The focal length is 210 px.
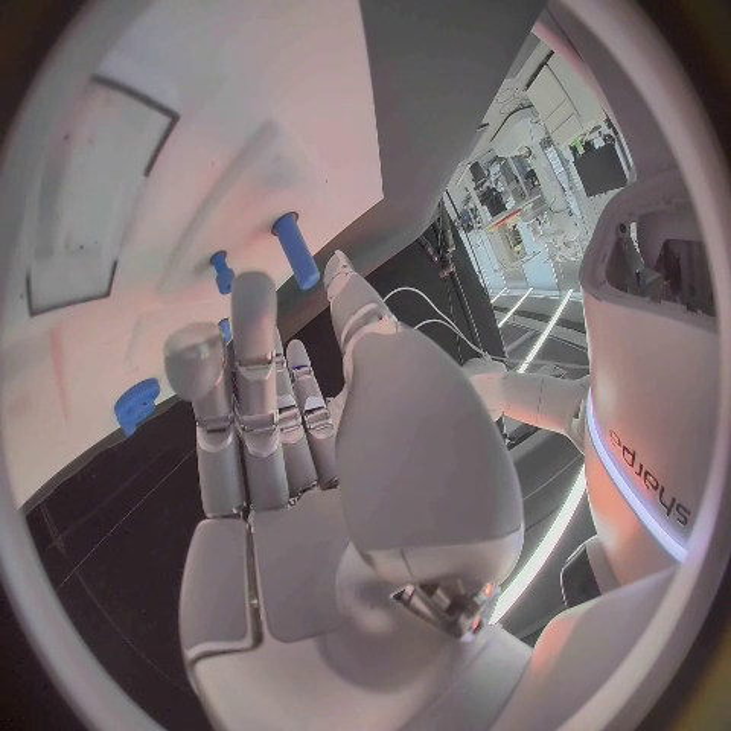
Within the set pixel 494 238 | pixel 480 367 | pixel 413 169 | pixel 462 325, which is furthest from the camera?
pixel 494 238

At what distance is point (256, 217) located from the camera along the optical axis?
0.357 feet

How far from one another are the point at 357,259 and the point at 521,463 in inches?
152.97

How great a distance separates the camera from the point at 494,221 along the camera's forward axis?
245.0 cm

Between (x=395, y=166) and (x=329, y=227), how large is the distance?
0.082 meters

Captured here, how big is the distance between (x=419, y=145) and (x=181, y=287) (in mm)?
216

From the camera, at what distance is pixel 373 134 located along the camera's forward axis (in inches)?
4.21

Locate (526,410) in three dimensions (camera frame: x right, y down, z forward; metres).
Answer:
(0.359, 0.078, 0.347)

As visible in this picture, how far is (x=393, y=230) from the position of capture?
36.1 centimetres

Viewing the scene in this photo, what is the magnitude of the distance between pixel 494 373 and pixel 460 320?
257 millimetres

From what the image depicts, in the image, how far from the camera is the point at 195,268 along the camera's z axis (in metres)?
0.103

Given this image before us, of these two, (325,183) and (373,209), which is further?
(373,209)

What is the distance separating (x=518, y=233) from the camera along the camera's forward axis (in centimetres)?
248.6

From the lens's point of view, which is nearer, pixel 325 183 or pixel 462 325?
pixel 325 183

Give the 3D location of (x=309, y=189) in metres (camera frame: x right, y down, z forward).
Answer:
(-0.033, -0.098, 0.122)

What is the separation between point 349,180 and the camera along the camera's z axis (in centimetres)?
14.2

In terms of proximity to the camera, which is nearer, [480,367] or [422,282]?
[480,367]

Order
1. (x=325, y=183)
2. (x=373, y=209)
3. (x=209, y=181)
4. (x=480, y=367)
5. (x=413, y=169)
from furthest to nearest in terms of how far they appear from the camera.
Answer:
1. (x=480, y=367)
2. (x=373, y=209)
3. (x=413, y=169)
4. (x=325, y=183)
5. (x=209, y=181)

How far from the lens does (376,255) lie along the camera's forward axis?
0.461 m

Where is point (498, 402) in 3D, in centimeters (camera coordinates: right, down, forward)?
(32.1, 6.9, 40.0)

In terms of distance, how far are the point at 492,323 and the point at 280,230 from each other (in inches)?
58.30

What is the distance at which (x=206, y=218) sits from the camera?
8.0 cm

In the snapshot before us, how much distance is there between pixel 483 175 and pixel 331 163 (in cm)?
380.9
